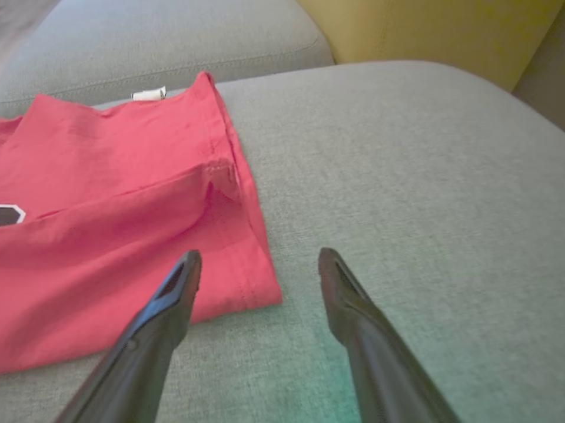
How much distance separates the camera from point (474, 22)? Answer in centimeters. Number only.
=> 42.2
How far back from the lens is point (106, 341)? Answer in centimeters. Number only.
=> 11.4
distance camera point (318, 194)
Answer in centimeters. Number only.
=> 18.4
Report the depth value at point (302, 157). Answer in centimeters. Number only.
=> 20.9
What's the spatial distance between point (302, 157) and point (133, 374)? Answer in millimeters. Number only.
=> 175
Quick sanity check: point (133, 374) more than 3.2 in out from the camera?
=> no
